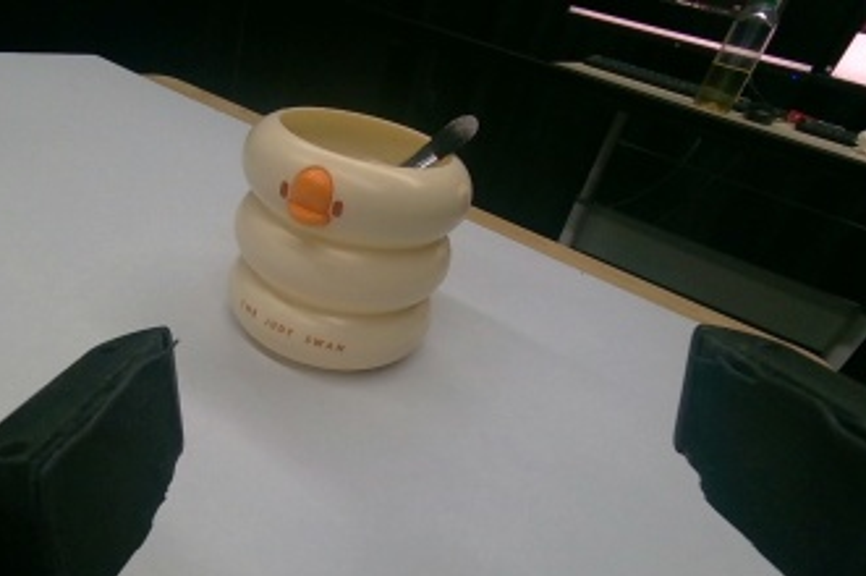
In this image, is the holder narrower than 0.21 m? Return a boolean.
true
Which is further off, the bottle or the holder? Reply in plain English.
When the bottle and the holder are compared by camera distance, the farther is the bottle.
